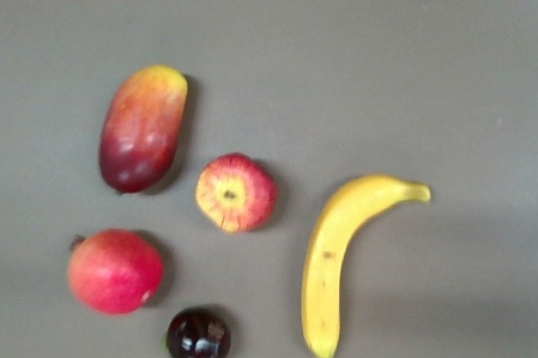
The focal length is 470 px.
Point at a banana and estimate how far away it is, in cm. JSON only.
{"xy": [367, 195], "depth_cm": 41.7}
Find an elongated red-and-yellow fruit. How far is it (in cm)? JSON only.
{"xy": [143, 122], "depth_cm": 40.1}
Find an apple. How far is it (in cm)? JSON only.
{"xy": [236, 194], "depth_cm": 39.4}
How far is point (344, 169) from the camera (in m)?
0.451
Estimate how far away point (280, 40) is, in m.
0.442
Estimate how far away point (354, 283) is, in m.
0.461
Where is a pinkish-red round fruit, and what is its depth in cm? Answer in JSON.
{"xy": [114, 267], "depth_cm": 40.1}
